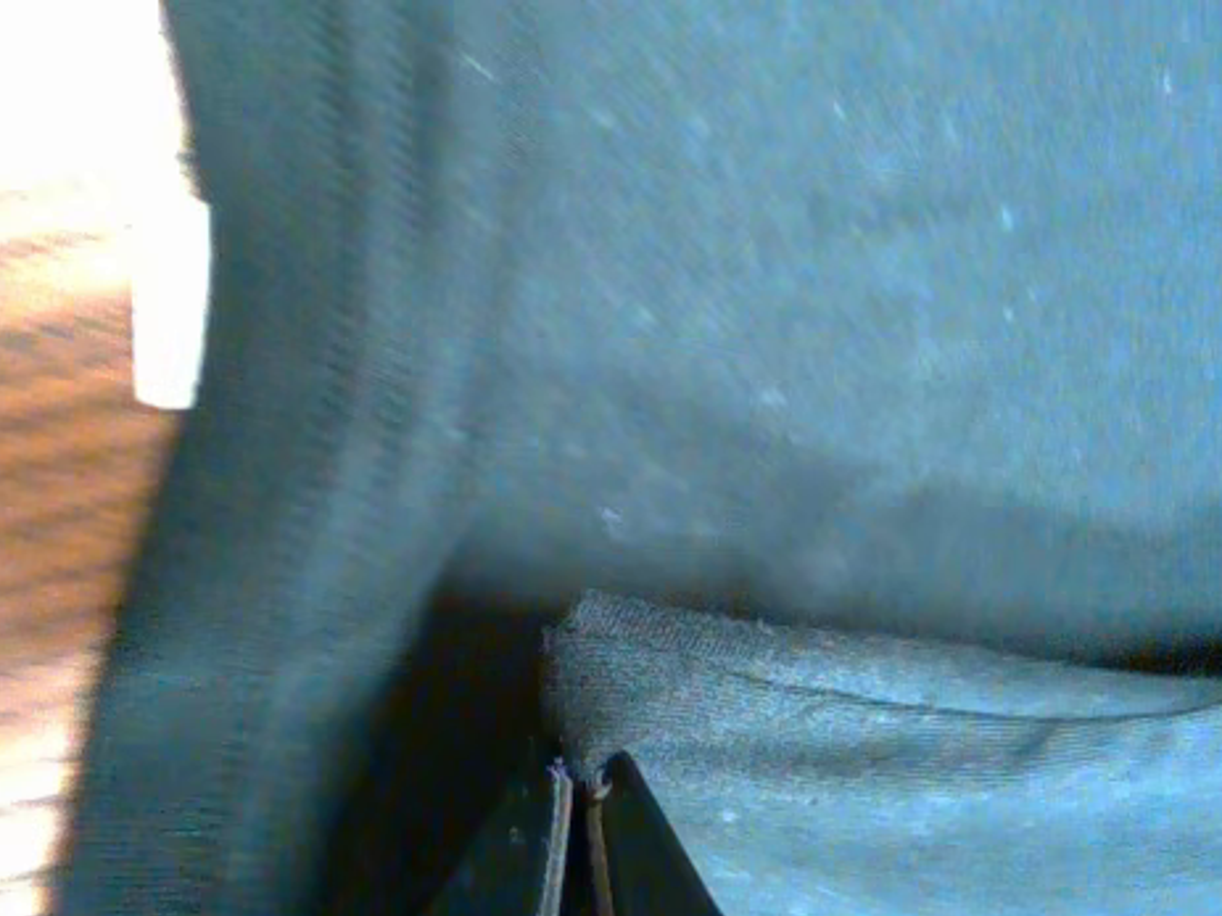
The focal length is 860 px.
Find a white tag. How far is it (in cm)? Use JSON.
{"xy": [172, 223], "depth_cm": 10.6}
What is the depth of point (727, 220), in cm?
13.7
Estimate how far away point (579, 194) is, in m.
0.127
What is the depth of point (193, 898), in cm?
12.0
